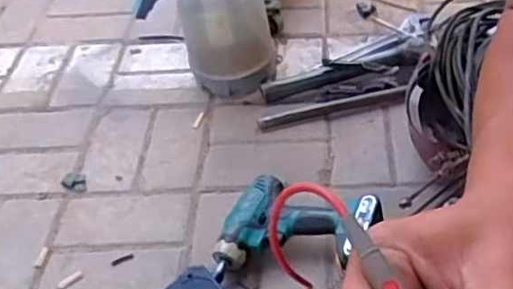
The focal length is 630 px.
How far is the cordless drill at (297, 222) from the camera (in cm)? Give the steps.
Opposite edges: (221, 228), (382, 217)
Real size ≈ 22.0 cm
Size in the image = √((382 − 221)² + (228 − 217)²) = 161 px
Depth = focal length × real size ÷ size in the image = 630 × 22.0 ÷ 161 = 86.1 cm
